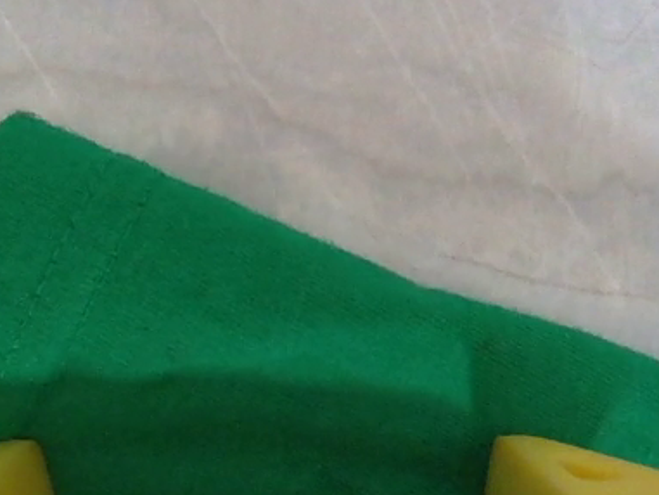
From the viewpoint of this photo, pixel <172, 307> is 9.1 centimetres away.
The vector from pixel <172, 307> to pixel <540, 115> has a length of 6.3 centimetres.
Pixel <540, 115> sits 10.7 centimetres from the camera.
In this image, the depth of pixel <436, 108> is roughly 10.4 centimetres.
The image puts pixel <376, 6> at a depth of 10.1 centimetres.
